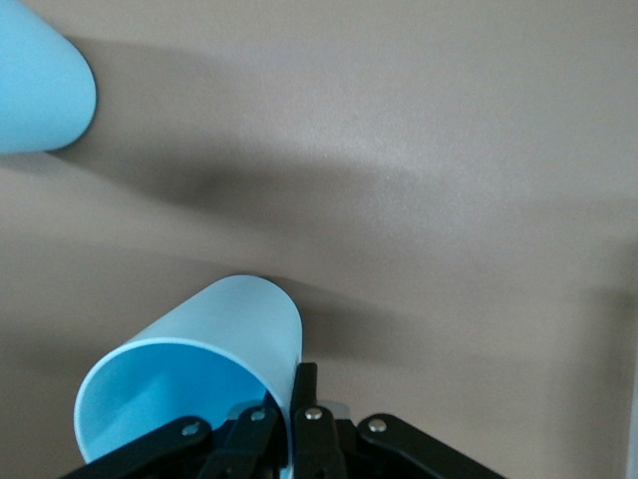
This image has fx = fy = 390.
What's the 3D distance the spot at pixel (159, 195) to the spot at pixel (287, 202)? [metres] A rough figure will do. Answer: 0.07 m
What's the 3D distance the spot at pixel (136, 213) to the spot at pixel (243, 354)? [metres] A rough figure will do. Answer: 0.12 m
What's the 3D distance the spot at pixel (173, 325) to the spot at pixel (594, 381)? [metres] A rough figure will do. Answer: 0.24 m
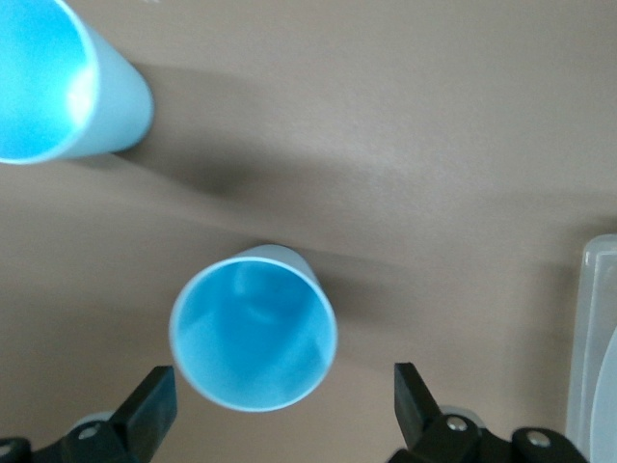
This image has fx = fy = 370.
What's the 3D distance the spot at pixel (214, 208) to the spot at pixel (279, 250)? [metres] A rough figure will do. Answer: 0.05 m
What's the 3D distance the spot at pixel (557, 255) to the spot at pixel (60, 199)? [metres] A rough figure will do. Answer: 0.35 m
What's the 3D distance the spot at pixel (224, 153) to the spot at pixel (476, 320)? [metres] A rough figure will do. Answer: 0.21 m
